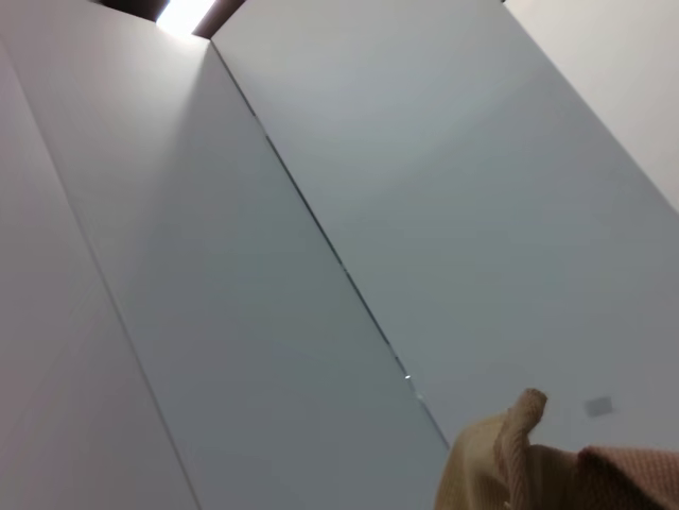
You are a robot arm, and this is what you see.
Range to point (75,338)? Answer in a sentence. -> The distance from the camera to point (75,338) is 0.581 metres.
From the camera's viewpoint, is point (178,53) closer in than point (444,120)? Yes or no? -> no
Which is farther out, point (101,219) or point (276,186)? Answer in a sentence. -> Of point (101,219) and point (276,186), the more distant from the viewpoint is point (276,186).
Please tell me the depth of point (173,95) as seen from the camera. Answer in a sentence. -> The camera is separated from point (173,95) by 1.002 metres.
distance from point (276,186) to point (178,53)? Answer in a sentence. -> Measured in 3D, the distance from point (276,186) to point (178,53) is 0.306 metres.
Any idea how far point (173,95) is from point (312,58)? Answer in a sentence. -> Measured in 3D, the distance from point (173,95) to point (312,58) is 0.238 metres.
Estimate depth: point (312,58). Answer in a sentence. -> The distance from the camera to point (312,58) comes out to 1.076 metres.
